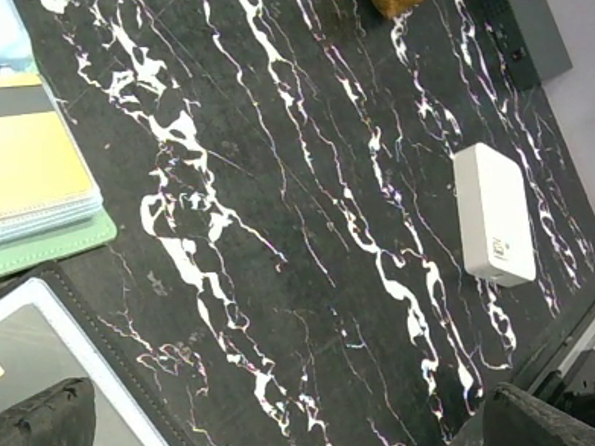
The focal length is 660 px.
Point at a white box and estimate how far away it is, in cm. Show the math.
Position in the image: (499, 256)
Endpoints: (487, 147), (502, 285)
Span in pixels = √((502 − 487)² + (285 − 147)²) = 139 px
Real span ≈ 11.0 cm
Distance = focal length × real span ÷ span in pixels = 660 × 11.0 ÷ 139 = 52.2 cm
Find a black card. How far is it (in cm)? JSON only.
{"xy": [15, 358], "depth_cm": 23.7}
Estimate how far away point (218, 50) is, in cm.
36.8
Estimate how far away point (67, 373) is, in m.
0.248
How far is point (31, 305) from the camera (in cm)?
24.4
